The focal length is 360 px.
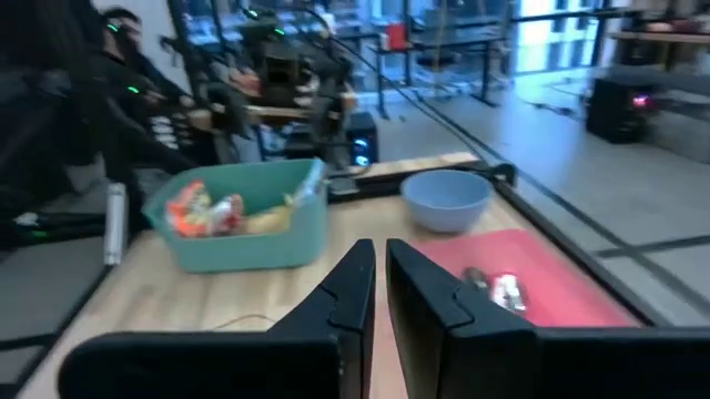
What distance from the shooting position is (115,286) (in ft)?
1.881

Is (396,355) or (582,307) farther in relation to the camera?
(582,307)

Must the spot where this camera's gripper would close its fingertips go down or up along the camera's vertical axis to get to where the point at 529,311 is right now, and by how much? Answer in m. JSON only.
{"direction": "down", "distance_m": 0.126}

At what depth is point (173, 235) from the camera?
0.546 meters

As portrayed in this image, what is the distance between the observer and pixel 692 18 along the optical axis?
2825 millimetres

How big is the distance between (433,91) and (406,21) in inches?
37.18

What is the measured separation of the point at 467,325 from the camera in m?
0.060

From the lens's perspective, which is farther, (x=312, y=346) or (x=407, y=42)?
(x=407, y=42)

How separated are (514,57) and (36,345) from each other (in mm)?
5170

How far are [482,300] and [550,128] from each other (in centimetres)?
408.2

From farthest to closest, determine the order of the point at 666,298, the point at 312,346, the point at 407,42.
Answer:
the point at 407,42 → the point at 666,298 → the point at 312,346

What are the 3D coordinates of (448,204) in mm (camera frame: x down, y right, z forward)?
(13, 178, 677)

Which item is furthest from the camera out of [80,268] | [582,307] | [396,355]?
[80,268]

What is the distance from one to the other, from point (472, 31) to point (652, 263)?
366.6 cm

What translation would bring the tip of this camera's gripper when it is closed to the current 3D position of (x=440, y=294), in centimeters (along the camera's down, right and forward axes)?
(0.1, 0.7, -3.7)

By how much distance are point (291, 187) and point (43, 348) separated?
1.379ft

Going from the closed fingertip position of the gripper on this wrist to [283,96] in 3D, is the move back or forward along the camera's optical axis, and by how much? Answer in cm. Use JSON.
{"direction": "forward", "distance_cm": 39.9}

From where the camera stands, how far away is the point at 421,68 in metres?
4.662

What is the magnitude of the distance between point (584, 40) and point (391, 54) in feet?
7.599

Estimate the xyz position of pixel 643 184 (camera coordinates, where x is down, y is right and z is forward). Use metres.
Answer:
(-0.085, 1.953, 2.400)

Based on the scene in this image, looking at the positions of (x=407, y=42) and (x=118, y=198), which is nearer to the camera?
(x=118, y=198)

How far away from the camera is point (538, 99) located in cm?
424.2

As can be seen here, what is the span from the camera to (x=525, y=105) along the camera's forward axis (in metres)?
4.347

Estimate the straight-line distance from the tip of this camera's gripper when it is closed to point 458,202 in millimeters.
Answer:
590

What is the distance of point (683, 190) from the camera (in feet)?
7.523

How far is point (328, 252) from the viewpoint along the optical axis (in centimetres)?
61.0

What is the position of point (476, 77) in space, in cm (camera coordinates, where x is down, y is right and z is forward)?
(-158.6, 162.2, 474.5)
